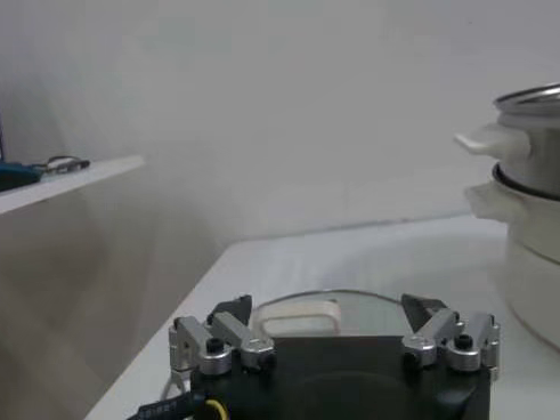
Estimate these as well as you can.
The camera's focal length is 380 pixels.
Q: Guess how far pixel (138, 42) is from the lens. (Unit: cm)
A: 69.9 cm
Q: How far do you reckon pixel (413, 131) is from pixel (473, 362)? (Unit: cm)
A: 56.8 cm
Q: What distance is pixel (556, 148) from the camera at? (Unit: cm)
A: 25.3 cm
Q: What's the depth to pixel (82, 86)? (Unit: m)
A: 0.746 m
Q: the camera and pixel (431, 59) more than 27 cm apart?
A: yes
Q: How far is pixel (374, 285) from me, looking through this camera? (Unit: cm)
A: 49.3 cm
